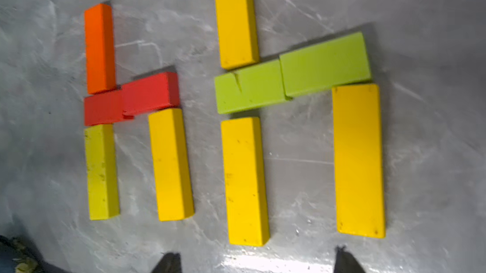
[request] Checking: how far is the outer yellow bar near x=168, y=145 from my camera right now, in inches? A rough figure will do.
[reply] 10 in
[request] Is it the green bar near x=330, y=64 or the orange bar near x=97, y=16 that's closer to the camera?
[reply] the green bar
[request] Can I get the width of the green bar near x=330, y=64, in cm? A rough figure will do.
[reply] 3 cm
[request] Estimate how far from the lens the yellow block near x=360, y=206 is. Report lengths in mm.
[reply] 191 mm
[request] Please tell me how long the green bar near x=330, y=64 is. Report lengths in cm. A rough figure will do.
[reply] 6 cm
